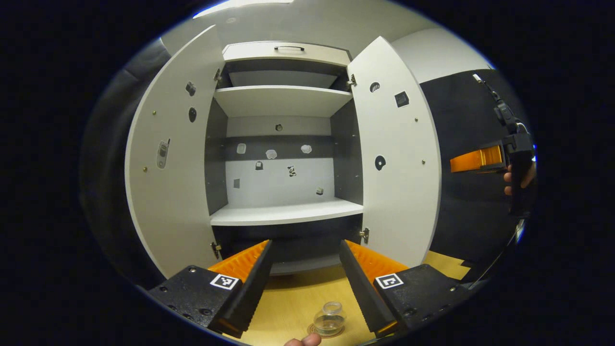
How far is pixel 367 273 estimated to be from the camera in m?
0.08

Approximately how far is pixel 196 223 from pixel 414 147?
0.49 m

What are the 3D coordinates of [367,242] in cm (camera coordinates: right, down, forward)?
(18.3, 23.3, 40.3)

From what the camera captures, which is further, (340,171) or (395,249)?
(340,171)

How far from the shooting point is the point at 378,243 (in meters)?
0.35

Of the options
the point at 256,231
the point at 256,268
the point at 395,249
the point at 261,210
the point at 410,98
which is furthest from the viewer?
the point at 256,231

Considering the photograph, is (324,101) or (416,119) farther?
(324,101)

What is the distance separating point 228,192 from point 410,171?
0.65 m

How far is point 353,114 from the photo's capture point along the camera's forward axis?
48.3 cm

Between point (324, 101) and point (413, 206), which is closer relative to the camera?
point (413, 206)

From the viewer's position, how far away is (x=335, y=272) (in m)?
0.49

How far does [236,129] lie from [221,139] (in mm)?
105

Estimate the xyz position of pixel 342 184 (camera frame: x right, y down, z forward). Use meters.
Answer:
(0.146, 0.041, 0.626)

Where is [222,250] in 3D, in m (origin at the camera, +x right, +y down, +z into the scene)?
(-0.261, 0.260, 0.367)

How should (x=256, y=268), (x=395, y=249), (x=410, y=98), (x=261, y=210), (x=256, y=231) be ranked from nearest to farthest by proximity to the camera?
(x=256, y=268) → (x=410, y=98) → (x=395, y=249) → (x=261, y=210) → (x=256, y=231)

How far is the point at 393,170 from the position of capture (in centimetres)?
31.6

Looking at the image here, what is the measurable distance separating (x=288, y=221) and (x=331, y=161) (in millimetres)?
411

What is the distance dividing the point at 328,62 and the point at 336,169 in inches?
20.45

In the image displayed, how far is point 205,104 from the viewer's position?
11.53 inches

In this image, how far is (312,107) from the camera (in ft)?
1.90

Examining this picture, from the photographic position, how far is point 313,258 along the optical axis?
451 millimetres

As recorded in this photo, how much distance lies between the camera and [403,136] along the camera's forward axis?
27.5cm

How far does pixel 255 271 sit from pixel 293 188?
58.1 centimetres
